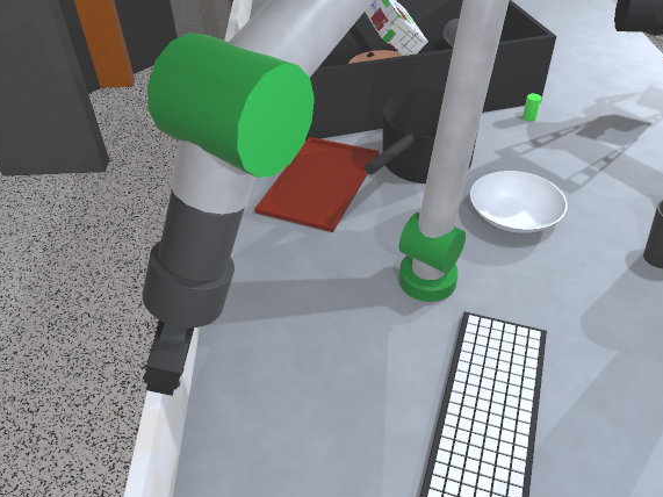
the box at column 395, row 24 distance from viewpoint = 4.6 feet
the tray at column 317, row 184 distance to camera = 4.2 feet
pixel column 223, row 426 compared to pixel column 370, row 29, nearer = pixel column 223, row 426
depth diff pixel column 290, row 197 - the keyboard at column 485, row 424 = 1.3 feet
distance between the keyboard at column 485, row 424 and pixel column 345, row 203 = 1.7 feet
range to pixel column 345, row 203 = 4.0 feet
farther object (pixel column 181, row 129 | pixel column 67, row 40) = pixel column 67, row 40
